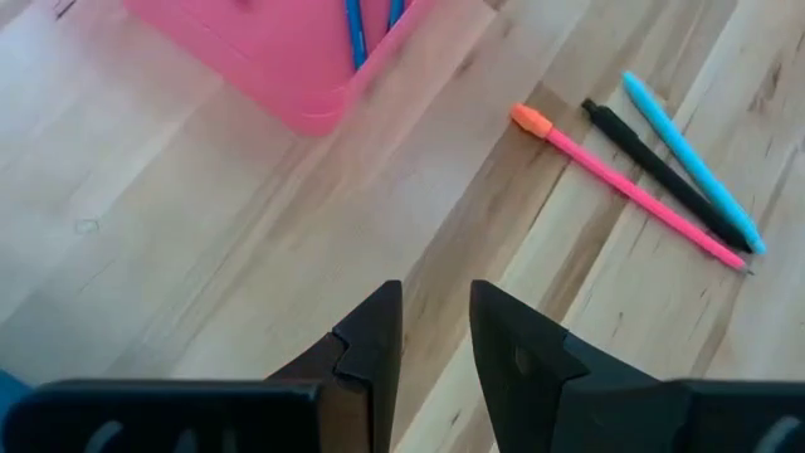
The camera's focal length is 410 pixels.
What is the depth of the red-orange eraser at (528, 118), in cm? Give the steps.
True span: about 2.5 cm
Opposite edges: (512, 109), (549, 130)
Span in the image = sqrt((549 - 512)^2 + (130 - 109)^2) = 43 px
Distance from the camera = focal length * true span / span in the image = 410 * 2.5 / 43 = 23.8 cm
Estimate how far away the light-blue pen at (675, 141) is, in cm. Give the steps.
True span: about 14.7 cm
Opposite edges: (623, 75), (763, 252)
Span in the image = sqrt((763 - 623)^2 + (252 - 75)^2) = 226 px
Distance from the camera = focal length * true span / span in the image = 410 * 14.7 / 226 = 26.7 cm
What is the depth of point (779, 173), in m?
0.276
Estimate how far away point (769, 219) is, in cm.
27.0
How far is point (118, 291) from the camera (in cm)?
18.6
